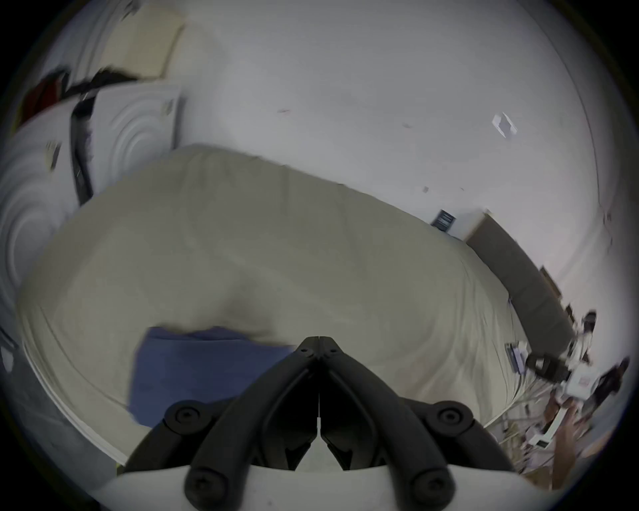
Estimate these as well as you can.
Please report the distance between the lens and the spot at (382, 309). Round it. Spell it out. Forty-four centimetres.
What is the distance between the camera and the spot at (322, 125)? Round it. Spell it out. Seventy-six centimetres.
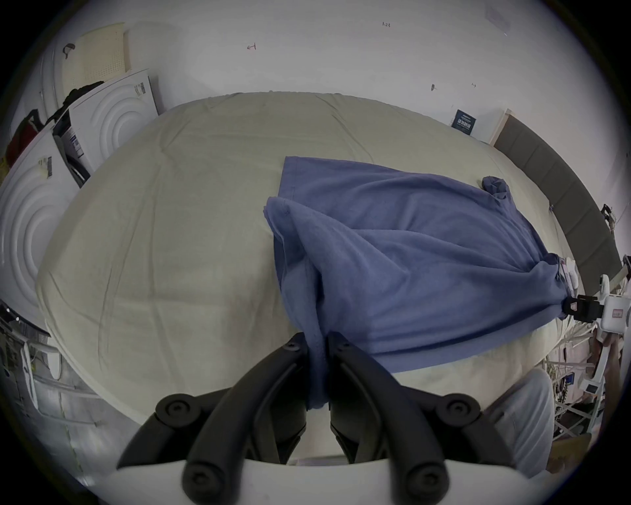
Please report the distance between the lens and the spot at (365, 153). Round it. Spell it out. Thirty-one centimetres.
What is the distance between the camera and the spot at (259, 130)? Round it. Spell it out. Thirty-four centimetres.
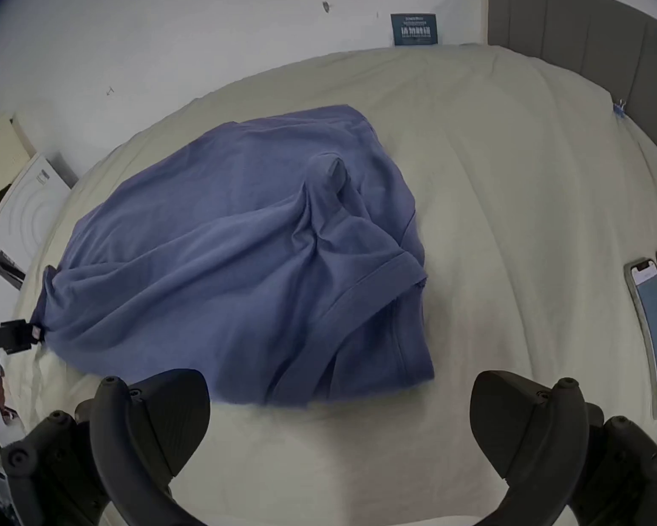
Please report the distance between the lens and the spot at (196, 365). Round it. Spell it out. Eighteen centimetres.
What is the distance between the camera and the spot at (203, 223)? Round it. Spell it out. Twenty-one centimetres.
